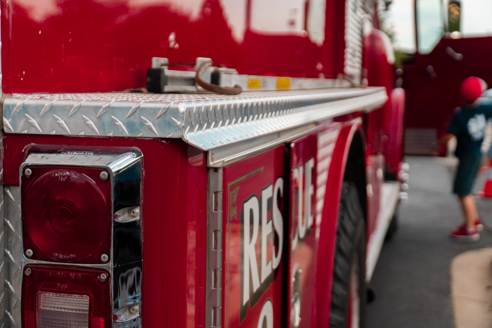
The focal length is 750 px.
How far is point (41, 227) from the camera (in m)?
1.078
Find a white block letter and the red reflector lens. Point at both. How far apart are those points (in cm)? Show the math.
White block letter: at (250, 248), depth ≈ 123.7 cm
Red reflector lens: at (66, 214), depth ≈ 107.0 cm
Difference across the image ≈ 27.1 cm
Depth difference = 123.7 - 107.0 = 16.7 cm
Distance = √(difference across the image² + depth difference²) = √(27.1² + 16.7²) = 31.8 cm
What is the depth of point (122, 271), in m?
1.062
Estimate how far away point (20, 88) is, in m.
1.103
